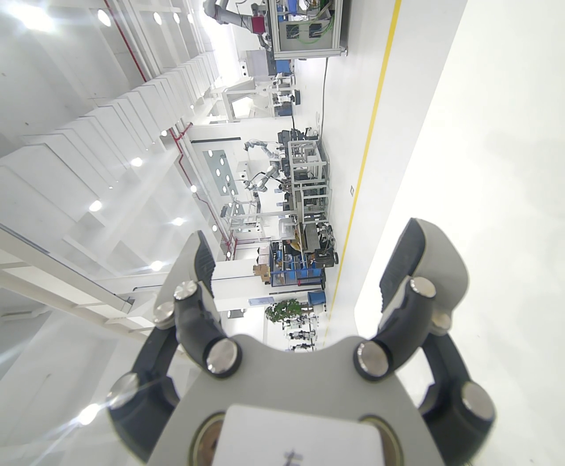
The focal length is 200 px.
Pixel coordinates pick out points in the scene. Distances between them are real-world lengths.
- straight-line distance the spot at (x=137, y=28) to the spot at (x=461, y=317): 6.72 metres
- lens-to-spot at (x=126, y=257) distance: 4.66 metres
- further back: the spot at (x=461, y=317) or the spot at (x=281, y=238): the spot at (x=281, y=238)
- the spot at (x=346, y=162) distance to camera: 2.94 metres
- distance from camera to the spot at (x=269, y=306): 5.86 metres
- the spot at (x=208, y=174) to the spot at (x=137, y=28) depth separation: 2.52 metres
